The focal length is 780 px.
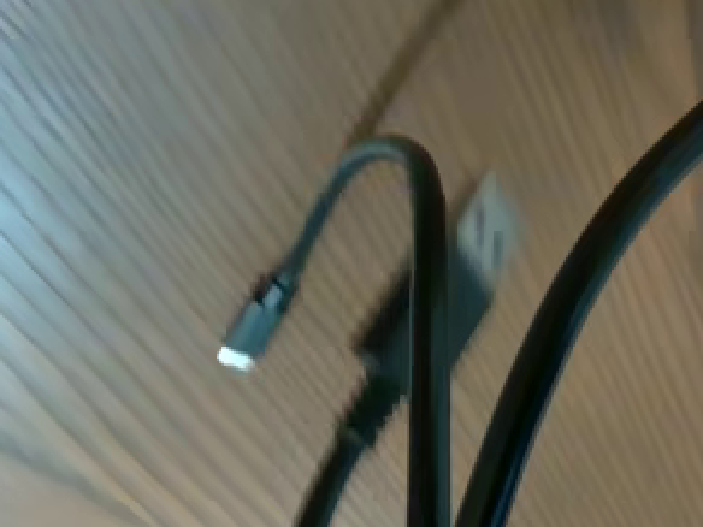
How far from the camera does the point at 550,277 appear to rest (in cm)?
21.1

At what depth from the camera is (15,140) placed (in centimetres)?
17.6

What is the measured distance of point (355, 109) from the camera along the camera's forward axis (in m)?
0.18

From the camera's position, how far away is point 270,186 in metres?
0.19

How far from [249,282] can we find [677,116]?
11.5cm

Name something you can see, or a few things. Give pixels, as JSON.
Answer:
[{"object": "black cable", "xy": [420, 342]}]

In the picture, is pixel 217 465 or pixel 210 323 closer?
pixel 210 323

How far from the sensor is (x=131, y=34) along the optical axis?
167 millimetres

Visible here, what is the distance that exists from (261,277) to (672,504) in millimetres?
178

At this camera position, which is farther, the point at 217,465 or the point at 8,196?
the point at 217,465

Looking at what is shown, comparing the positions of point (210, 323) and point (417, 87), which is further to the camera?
point (210, 323)

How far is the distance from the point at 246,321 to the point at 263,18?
77 mm

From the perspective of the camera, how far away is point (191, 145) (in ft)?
0.59

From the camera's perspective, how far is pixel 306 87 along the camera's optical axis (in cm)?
17.7

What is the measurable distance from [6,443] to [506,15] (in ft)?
0.56

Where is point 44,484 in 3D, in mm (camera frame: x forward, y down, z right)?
(229, 64, -88)

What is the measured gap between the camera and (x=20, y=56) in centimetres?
16.8

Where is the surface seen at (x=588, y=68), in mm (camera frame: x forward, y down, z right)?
(181, -45, 55)
